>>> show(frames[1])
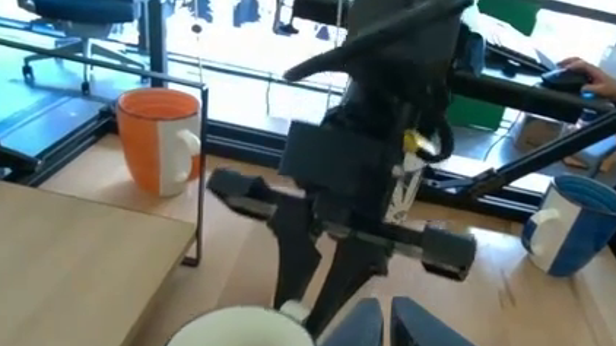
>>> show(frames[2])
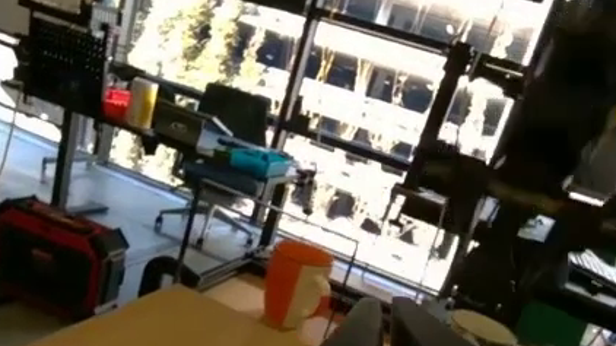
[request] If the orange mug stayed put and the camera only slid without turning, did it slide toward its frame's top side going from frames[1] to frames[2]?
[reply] Yes.
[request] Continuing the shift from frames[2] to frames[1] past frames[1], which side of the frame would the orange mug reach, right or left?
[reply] Left.
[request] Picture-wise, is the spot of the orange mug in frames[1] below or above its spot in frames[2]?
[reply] Above.
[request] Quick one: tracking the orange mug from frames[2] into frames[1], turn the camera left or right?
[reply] Left.
